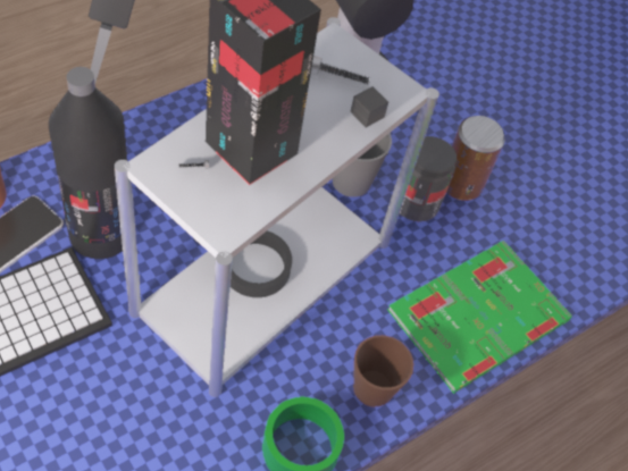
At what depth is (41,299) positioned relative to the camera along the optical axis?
1.17m

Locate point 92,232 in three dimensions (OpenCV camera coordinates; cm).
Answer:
(-28.6, -0.4, 117.0)

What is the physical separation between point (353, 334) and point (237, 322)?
15.4 cm

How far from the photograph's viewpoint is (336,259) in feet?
4.12

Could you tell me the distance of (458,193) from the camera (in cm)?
133.7

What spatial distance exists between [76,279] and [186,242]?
0.16 meters

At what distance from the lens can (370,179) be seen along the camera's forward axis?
51.29 inches

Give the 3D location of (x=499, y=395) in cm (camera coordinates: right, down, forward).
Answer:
(41.8, 36.2, 209.6)

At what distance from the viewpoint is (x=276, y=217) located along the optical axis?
3.012 feet

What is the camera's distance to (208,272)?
1.22 m

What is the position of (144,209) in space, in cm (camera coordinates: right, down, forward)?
(-23.9, -3.7, 127.9)

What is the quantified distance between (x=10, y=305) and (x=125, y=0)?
16.26 inches

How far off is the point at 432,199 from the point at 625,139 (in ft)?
1.28

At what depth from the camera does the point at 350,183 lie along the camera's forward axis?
51.19 inches

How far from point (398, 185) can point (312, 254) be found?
164 mm

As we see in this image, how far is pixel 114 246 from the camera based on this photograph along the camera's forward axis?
1213 millimetres

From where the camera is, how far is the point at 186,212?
907 millimetres
